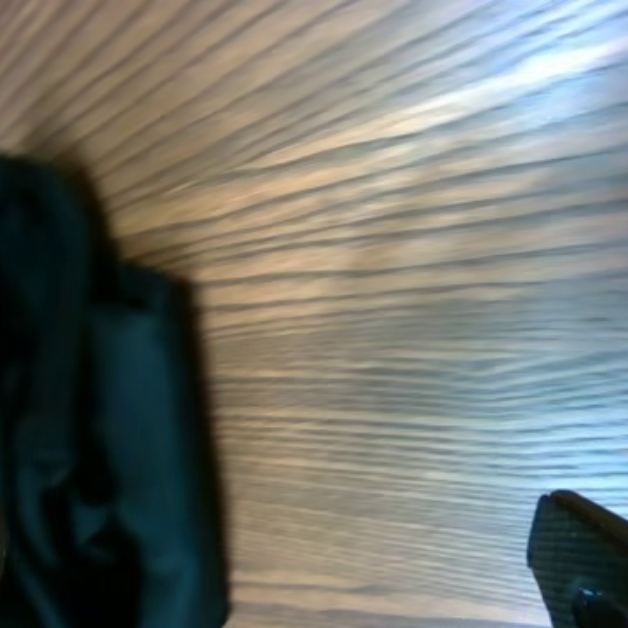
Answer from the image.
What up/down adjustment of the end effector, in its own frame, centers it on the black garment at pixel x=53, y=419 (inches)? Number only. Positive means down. +2
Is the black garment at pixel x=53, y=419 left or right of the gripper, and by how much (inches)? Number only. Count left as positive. +3
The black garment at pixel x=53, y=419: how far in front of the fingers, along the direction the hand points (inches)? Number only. 4
